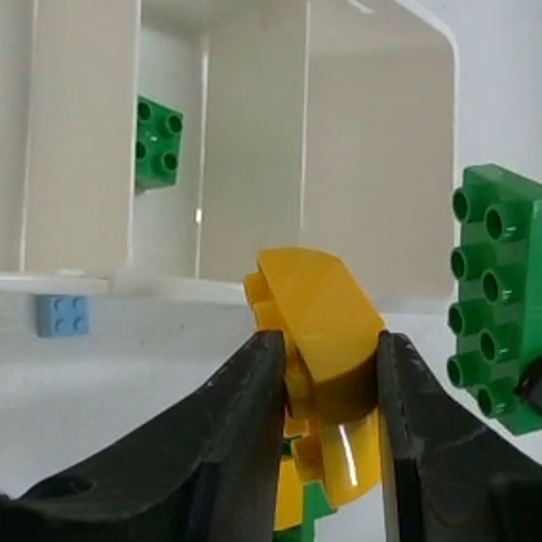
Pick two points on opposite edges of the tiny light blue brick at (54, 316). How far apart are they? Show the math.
Physical size ~ 1.8 cm
Edges: (37, 316), (88, 316)
Size in the image = 88 - 37 = 51 px
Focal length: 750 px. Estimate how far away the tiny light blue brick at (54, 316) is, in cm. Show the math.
Distance = focal length * physical size / size in the image = 750 * 1.8 / 51 = 26.5 cm
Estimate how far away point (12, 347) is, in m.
0.275
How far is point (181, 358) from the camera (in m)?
0.341
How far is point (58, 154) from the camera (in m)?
0.263
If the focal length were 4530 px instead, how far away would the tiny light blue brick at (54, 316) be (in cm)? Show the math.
Distance = focal length * physical size / size in the image = 4530 * 1.8 / 51 = 159.9 cm
